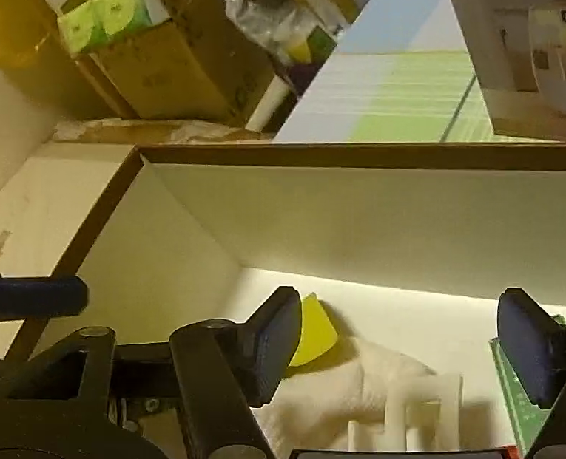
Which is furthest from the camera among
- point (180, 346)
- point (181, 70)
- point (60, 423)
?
point (181, 70)

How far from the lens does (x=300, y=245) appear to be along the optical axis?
29.7cm

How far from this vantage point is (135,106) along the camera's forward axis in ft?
3.800

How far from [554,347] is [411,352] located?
7.34 inches

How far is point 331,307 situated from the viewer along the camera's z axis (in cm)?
31.0

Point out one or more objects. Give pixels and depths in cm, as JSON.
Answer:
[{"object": "white clip", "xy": [416, 410], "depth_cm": 22.7}]

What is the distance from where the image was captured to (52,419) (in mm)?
68

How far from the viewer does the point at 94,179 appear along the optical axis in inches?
46.01

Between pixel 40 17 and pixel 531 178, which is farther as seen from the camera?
pixel 40 17

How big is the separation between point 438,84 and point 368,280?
0.172 metres

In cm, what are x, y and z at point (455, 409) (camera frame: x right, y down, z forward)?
(7.2, 8.0, 22.7)

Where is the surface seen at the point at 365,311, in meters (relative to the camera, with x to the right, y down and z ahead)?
(0.043, 0.045, 0.297)

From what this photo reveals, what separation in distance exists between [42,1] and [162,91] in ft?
1.243

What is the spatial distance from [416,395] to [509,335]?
0.431 ft

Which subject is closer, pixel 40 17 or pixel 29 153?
pixel 40 17

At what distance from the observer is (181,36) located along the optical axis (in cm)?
93.9

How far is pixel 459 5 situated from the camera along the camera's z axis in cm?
26.0

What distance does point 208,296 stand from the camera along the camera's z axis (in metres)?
0.342
